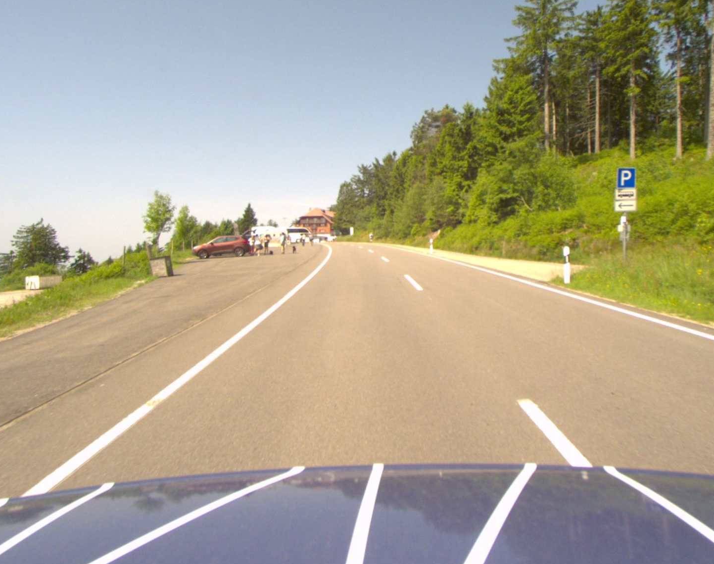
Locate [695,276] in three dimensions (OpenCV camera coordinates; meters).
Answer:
(8.22, -0.14, 10.54)

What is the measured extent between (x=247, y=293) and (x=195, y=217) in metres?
43.0

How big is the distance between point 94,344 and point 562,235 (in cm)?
2283

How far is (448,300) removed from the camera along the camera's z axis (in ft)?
35.7

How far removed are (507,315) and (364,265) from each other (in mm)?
13523

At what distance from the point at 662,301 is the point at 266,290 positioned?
1031 cm

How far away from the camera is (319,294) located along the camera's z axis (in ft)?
41.2

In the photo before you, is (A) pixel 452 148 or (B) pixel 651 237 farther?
(A) pixel 452 148

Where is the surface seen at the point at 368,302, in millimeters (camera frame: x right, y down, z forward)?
(295, 461, 11023)

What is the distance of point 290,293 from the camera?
12936mm

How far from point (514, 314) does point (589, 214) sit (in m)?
19.5

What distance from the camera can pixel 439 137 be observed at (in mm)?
64014

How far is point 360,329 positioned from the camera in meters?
7.93

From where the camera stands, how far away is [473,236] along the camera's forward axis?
116 feet

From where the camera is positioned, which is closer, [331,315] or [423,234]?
[331,315]

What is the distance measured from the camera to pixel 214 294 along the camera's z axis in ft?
45.2

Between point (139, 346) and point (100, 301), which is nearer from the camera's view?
point (139, 346)

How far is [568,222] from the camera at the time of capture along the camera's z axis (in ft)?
83.2

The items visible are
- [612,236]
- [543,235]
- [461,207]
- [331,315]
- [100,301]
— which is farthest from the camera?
[461,207]

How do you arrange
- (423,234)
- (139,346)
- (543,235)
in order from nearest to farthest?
(139,346) < (543,235) < (423,234)

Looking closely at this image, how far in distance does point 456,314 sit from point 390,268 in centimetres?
1084

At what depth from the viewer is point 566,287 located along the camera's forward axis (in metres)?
12.4

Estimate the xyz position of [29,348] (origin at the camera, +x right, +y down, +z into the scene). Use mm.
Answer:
(-5581, 1090, 8152)
